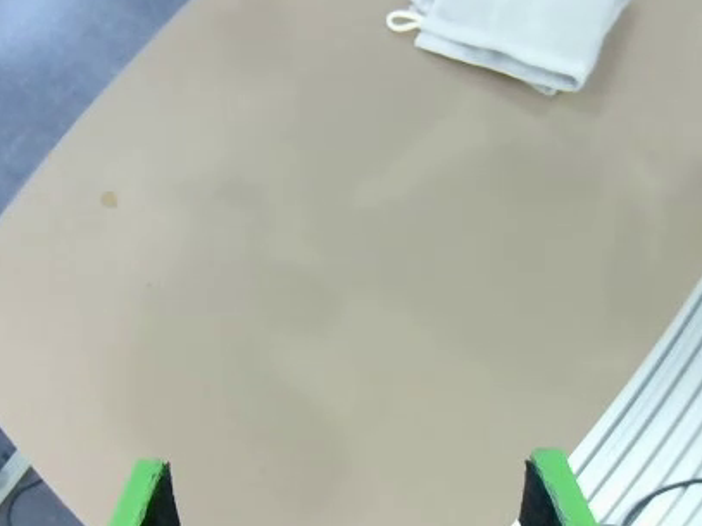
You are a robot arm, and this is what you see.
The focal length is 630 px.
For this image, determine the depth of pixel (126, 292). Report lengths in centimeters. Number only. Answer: 58.5
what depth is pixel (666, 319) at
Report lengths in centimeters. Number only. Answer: 52.5
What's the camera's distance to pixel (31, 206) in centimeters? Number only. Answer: 61.9
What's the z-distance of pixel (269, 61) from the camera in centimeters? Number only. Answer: 62.1
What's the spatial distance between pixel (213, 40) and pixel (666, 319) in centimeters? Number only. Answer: 53.6
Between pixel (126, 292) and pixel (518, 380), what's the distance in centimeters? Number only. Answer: 37.8
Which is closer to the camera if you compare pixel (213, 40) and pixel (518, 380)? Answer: pixel (518, 380)
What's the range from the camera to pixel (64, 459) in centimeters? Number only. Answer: 55.8
